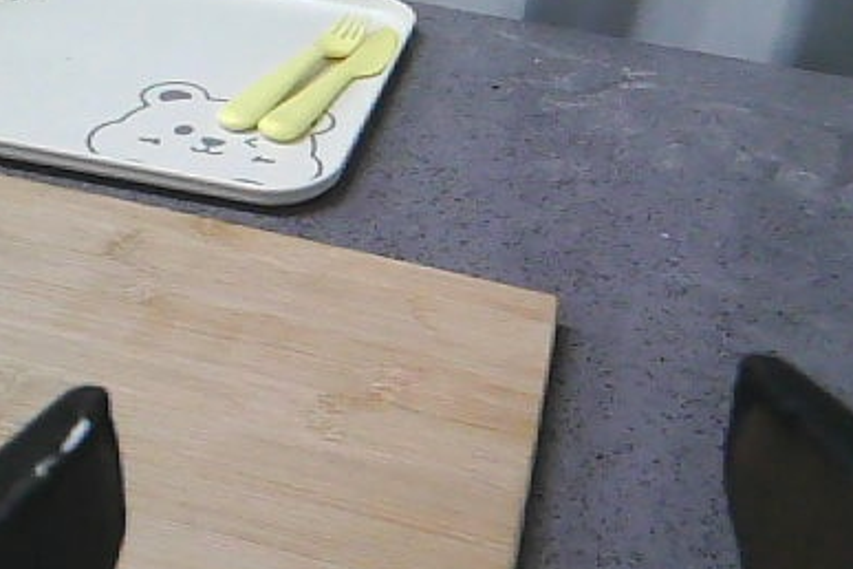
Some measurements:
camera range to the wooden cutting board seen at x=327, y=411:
35.8 cm
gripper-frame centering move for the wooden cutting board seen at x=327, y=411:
3.3 cm left, 13.4 cm down
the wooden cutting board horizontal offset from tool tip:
3.3 cm left
